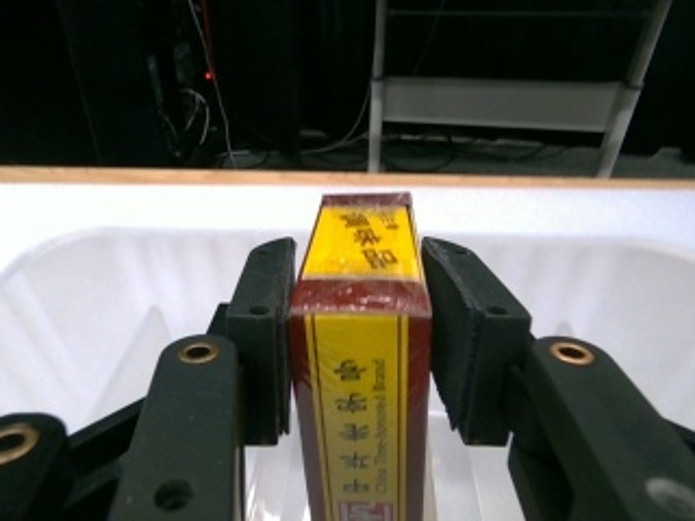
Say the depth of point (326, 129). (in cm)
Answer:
192.2 centimetres, roughly.
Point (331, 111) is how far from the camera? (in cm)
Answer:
Maybe 188.7 centimetres.
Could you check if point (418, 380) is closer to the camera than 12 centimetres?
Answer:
Yes.
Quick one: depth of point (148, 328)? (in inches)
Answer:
I'd say 6.9 inches.
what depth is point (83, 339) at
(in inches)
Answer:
It's 7.1 inches away.
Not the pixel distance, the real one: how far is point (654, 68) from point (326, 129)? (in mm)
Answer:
Roughly 1233 millimetres.
